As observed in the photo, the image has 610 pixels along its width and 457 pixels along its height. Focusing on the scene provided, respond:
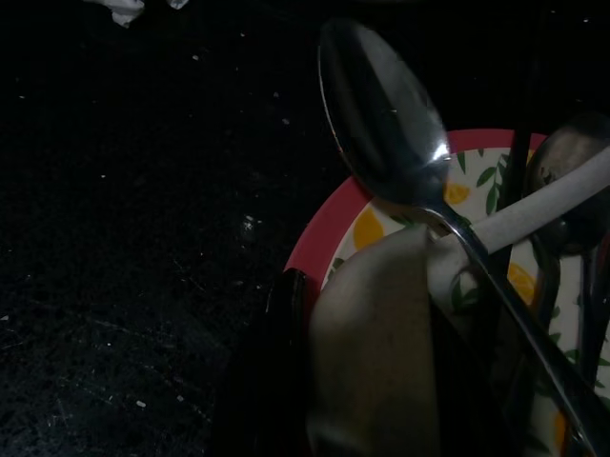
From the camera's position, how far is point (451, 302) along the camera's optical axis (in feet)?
0.407

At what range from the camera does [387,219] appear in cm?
14.1

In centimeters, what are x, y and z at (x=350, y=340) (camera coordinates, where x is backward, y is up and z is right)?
(-8.1, -2.4, 0.9)

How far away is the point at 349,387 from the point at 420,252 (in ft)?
0.120

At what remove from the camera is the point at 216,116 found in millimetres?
172

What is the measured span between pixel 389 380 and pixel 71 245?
0.390 feet

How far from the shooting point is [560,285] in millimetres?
141

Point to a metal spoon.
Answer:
(391, 132)

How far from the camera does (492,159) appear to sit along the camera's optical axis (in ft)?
0.555

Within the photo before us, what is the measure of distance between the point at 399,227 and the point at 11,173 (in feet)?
0.473

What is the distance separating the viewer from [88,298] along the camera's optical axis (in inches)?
5.08

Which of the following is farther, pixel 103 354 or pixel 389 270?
pixel 103 354

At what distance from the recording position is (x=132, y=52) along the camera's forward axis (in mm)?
179

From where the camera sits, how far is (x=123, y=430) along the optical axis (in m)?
0.114

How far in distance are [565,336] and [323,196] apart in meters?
0.105

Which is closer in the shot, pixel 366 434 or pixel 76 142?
pixel 366 434

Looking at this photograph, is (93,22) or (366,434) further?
(93,22)

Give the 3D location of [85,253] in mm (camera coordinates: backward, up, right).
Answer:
(-135, -9, -78)
